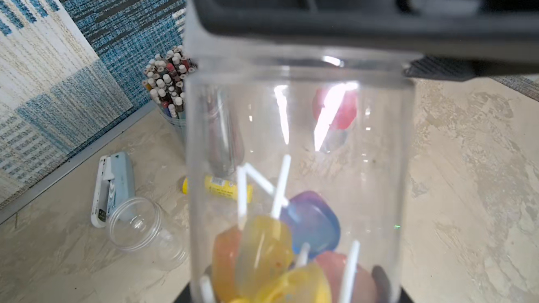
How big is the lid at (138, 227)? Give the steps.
Physical span ≈ 5.1 cm
Opposite edges: (117, 206), (151, 240)
Span in the image = √((151 - 117)² + (240 - 206)²) = 48 px
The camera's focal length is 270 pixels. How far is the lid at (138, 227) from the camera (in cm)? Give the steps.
Depth = focal length × physical span / span in the image = 270 × 5.1 / 48 = 28.7 cm
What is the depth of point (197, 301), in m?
0.074
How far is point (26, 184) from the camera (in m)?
0.428
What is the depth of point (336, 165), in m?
0.061
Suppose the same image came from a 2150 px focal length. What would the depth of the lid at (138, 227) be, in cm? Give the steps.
Depth = focal length × physical span / span in the image = 2150 × 5.1 / 48 = 228.4 cm
